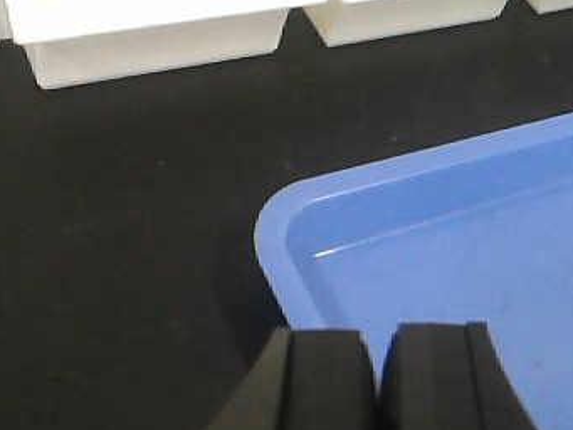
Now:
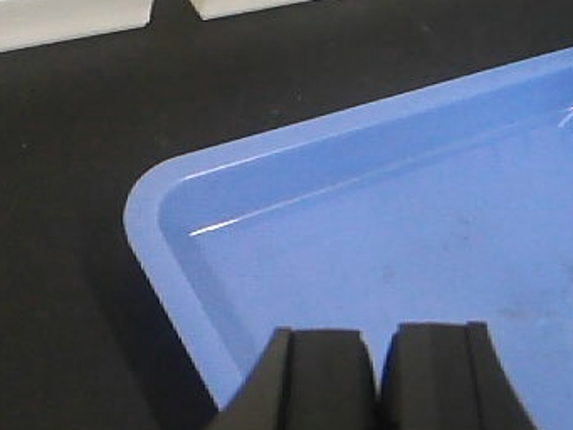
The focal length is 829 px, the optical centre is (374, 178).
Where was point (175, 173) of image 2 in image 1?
[301, 197]
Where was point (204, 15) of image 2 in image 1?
[328, 43]
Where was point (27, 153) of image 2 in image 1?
[163, 171]
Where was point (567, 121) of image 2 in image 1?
out of view
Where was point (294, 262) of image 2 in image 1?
[412, 289]
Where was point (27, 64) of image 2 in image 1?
[165, 86]
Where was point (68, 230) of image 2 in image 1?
[199, 247]
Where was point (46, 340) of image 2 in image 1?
[177, 351]
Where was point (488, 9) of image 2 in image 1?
out of view
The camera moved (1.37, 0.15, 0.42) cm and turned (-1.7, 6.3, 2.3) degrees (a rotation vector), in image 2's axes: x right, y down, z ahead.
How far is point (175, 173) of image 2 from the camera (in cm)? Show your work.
Same point in image 1: (301, 197)
Lens distortion: small
Corrected for the turn = (301, 197) rotated by (1.7, -6.3, -2.3) degrees = (208, 177)
Disparity in x = 208 - 175 = 33 px
Pixels from centre = 208 - 374 = -166 px
Depth = (focal length · move right - pixels from centre · move ahead) / disparity = (829 · 1.37 - (-166) · 0.42) / 33 = (1135.73 - (-69.72)) / 33 = 1205.45 / 33 = 36.5 cm
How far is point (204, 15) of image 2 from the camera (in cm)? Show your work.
Same point in image 1: (328, 43)
Lens distortion: small
Corrected for the turn = (328, 43) rotated by (1.7, -6.3, -2.3) degrees = (229, 20)
Disparity in x = 229 - 204 = 25 px
Pixels from centre = 229 - 374 = -145 px
Depth = (focal length · move right - pixels from centre · move ahead) / disparity = (829 · 1.37 - (-145) · 0.42) / 25 = (1135.73 - (-60.9)) / 25 = 1196.63 / 25 = 47.9 cm
